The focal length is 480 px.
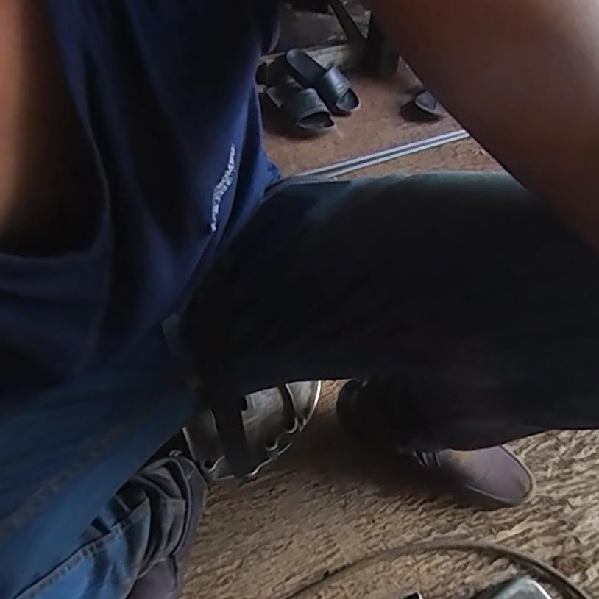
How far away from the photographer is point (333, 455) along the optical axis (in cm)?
66.4

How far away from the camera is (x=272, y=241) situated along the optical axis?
16.73 inches

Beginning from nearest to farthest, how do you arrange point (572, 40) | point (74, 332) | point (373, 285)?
point (572, 40) < point (74, 332) < point (373, 285)

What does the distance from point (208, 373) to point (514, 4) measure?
305 mm

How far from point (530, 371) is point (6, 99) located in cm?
33.8

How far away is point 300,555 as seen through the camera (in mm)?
581

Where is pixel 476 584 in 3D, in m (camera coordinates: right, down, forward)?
(0.211, 0.341, 0.568)

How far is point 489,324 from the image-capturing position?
344mm

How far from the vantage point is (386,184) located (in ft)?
1.187

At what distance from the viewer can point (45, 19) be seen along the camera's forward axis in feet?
0.577

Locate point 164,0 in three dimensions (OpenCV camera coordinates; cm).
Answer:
(-5.6, -12.3, 19.6)

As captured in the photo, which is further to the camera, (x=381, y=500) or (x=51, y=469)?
(x=381, y=500)

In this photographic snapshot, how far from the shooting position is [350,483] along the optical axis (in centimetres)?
64.0

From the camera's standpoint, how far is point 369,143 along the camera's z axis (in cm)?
120.9

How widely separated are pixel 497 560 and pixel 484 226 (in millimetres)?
468

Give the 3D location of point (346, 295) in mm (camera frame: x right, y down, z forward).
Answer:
(41, -3, 411)

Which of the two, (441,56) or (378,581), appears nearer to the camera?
(441,56)

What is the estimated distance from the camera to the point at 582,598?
1.829ft

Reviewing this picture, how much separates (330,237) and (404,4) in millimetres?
207

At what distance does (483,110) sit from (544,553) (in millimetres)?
585

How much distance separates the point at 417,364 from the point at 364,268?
0.295 feet

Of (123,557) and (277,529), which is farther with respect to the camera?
(277,529)

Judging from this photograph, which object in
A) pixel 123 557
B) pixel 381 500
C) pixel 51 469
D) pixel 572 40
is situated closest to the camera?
pixel 572 40
